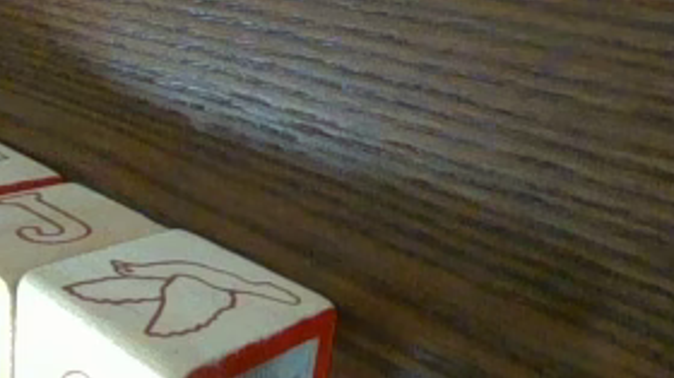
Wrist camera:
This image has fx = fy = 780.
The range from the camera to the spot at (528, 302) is 8.9 centimetres.
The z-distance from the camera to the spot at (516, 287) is 9.0 centimetres.
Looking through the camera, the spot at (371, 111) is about 9.7 centimetres away.
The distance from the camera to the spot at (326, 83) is 10.0 centimetres.
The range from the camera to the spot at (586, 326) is 8.6 centimetres.
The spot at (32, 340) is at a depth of 9.6 centimetres.
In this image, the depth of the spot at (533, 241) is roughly 8.8 centimetres.
